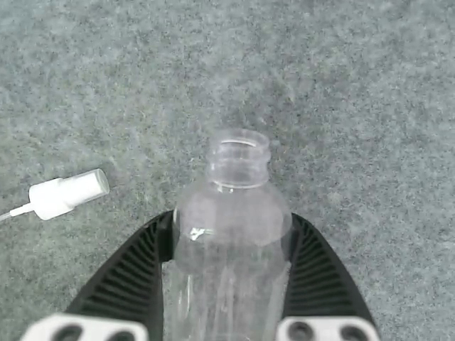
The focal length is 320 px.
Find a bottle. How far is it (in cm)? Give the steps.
Position in the image: (232, 245)
Opposite edges: (174, 233), (286, 239)
Size in the image = √((286 − 174)² + (239 − 233)²) = 112 px
True size ≈ 4.3 cm
Distance from the camera = focal length × true size ÷ size in the image = 320 × 4.3 ÷ 112 = 12.3 cm
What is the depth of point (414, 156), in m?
0.225
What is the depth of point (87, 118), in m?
0.222
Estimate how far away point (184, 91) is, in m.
0.226
